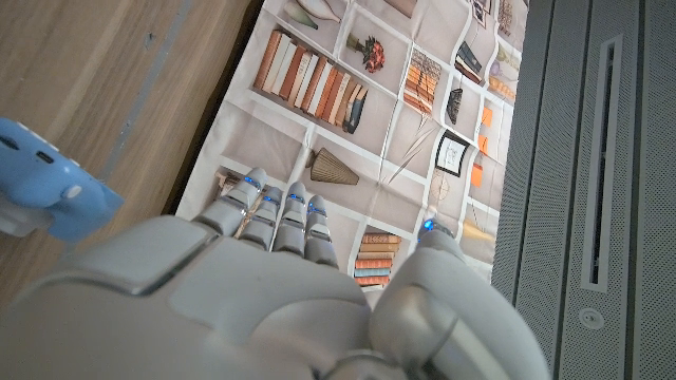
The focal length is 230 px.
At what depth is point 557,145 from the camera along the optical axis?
128.3 centimetres

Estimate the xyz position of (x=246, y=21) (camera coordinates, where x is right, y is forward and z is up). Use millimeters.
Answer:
(-197, 532, 366)

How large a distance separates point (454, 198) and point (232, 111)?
62.0 cm

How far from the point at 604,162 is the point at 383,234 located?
125.3cm

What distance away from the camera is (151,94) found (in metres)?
0.28

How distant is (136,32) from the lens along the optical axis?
0.721ft

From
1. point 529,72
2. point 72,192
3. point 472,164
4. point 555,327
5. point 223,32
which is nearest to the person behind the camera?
point 72,192

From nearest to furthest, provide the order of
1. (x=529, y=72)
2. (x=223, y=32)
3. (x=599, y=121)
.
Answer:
(x=223, y=32), (x=599, y=121), (x=529, y=72)

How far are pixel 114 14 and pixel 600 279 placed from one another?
158.1 cm

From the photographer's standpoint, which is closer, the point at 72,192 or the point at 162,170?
the point at 72,192

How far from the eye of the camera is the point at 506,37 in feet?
2.68

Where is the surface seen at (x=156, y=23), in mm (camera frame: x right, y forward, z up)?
(-184, 244, 166)

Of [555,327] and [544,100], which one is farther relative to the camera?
[544,100]

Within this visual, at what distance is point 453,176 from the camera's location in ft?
2.27

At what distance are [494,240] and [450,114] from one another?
38.5 centimetres

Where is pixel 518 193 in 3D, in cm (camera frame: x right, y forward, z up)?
(106.8, 135.6, 1.1)

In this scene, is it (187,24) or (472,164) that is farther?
(472,164)

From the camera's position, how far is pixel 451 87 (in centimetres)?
71.6

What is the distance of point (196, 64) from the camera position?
0.37 meters

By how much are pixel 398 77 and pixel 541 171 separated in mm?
1183

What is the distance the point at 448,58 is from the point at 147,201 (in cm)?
83.6

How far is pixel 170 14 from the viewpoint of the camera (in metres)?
0.26

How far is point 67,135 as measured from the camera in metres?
0.19
